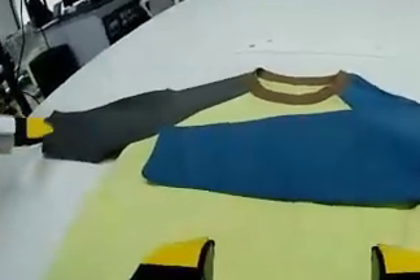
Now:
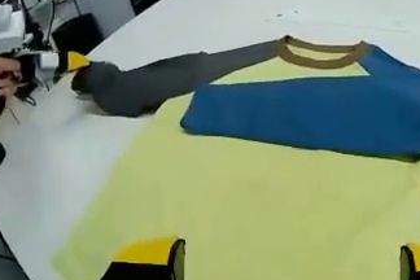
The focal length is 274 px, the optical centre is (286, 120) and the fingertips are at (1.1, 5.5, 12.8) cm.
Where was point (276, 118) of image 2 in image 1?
[248, 165]
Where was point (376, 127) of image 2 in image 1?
[362, 171]
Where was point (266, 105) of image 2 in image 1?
[236, 150]
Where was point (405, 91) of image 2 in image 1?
[391, 125]
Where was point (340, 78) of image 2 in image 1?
[318, 114]
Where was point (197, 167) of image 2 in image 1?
[161, 226]
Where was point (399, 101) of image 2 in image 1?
[386, 138]
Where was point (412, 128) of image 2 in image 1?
[404, 169]
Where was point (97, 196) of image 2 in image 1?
[59, 253]
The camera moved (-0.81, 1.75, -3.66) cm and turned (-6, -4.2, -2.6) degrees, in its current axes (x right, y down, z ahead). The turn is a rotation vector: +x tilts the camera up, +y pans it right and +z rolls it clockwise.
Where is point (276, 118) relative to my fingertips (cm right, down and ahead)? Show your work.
Same point in image 1: (248, 165)
Lens distortion: too large to triangulate
Depth by eye ≈ 30.3 cm
Right of the camera = (x - centre x) * depth / focal length = (276 - 286) * 30.3 / 274 = -1.1 cm
Down from the camera = (y - centre y) * depth / focal length = (118 - 120) * 30.3 / 274 = -0.2 cm
From the fingertips = (right, down, depth) - fingertips = (-1.1, -0.2, 30.3) - (1.1, 5.5, 12.8) = (-2.2, -5.7, 17.5) cm
If I closed now, would that point be between the fingertips? no
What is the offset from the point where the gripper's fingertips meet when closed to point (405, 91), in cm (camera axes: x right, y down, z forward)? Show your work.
Same point in image 1: (391, 125)
Lens distortion: too large to triangulate
Depth by eye ≈ 31.2 cm
Right of the camera ≈ 14.5 cm
Down from the camera ≈ -3.6 cm
From the fingertips = (right, down, depth) - fingertips = (14.5, -3.6, 31.2) - (1.1, 5.5, 12.8) = (13.4, -9.1, 18.4) cm
If I closed now, would that point be between the fingertips? no
